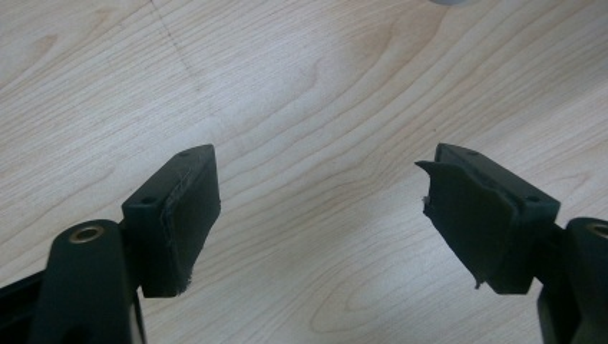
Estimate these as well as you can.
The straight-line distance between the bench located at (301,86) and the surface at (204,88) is 2 inches.
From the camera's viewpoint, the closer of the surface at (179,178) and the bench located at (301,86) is the surface at (179,178).
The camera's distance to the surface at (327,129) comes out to 7 inches.
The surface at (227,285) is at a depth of 7 inches.
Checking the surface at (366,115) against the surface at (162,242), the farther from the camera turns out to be the surface at (366,115).
